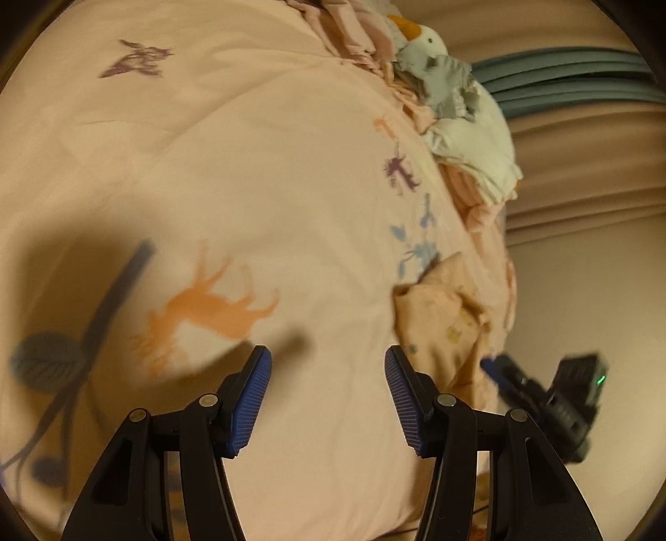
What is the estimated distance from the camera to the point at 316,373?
0.513ft

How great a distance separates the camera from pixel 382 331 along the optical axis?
22.2 centimetres

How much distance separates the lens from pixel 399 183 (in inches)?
12.69

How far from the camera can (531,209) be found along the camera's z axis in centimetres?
122.2

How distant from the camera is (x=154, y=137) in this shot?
0.311 ft

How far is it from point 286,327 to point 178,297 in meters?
0.065

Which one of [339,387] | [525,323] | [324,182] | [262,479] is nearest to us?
[262,479]

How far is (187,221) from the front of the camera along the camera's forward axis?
0.109 metres

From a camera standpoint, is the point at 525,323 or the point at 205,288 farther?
the point at 525,323

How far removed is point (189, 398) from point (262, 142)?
16.1cm

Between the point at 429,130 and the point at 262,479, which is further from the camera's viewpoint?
the point at 429,130

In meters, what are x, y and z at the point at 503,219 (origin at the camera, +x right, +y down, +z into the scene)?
(0.954, -0.366, 1.159)

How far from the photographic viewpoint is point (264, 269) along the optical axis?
14.1 centimetres

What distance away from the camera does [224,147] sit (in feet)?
0.426

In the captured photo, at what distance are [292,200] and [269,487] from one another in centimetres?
18.6

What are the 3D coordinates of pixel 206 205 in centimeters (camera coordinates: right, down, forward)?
(-6.6, -4.1, 11.8)

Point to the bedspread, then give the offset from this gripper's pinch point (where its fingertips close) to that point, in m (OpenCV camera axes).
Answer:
(250, 187), offset (-0.049, -0.094, 0.012)

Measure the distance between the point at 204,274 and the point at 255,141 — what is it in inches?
3.88
